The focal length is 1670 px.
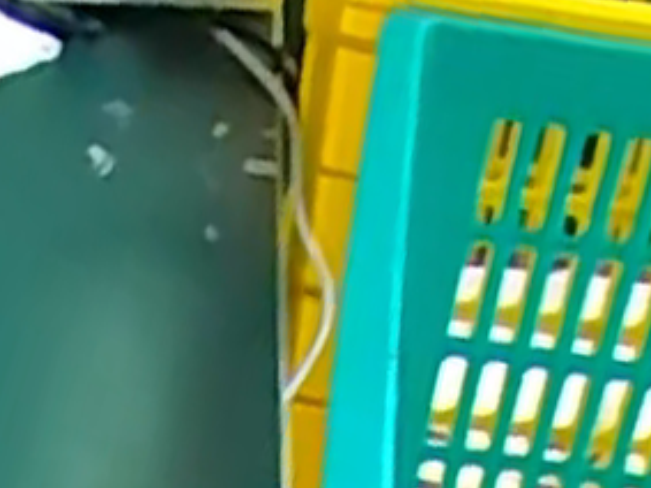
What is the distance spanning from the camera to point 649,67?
690 mm

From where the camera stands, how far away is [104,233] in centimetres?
64.0

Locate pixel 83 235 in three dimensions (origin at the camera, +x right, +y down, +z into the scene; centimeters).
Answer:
(-9.2, -0.3, 63.8)

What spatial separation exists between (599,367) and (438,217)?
0.100 metres

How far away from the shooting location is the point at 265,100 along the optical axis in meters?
0.743

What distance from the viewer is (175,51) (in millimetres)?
773

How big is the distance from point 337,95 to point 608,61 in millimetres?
115

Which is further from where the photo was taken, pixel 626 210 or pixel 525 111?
pixel 626 210

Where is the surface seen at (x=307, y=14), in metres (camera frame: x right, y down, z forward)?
(-0.008, -0.099, 0.736)

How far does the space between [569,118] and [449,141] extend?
6.9cm

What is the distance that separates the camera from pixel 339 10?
2.329 feet

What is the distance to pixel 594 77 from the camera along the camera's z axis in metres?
0.682

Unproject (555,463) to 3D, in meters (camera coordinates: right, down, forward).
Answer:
(0.110, 0.105, 0.802)

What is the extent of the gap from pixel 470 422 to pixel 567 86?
0.184 meters

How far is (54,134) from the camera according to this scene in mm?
688

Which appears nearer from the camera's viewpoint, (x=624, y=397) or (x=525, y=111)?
(x=525, y=111)

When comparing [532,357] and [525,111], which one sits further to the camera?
[532,357]

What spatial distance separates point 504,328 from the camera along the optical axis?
2.540ft

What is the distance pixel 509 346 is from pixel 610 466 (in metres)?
0.088

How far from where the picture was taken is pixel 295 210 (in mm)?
702

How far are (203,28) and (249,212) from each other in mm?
159
